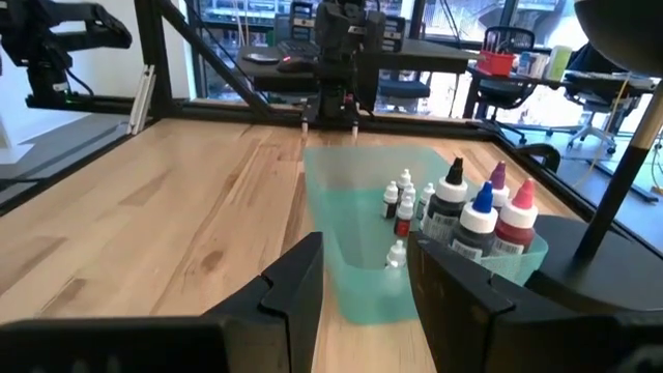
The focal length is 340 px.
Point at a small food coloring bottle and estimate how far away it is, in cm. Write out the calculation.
Location: (390, 200)
Endpoints: (389, 218), (392, 182)
Size in pixels = √((392 - 389)² + (218 - 182)²) = 36 px
Actual size ≈ 4.7 cm
Depth = focal length · actual size / size in pixels = 340 · 4.7 / 36 = 44.4 cm
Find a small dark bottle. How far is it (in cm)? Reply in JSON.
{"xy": [445, 203], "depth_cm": 31.6}
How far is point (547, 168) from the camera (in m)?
0.581
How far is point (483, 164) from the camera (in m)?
0.623
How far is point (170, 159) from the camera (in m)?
0.540
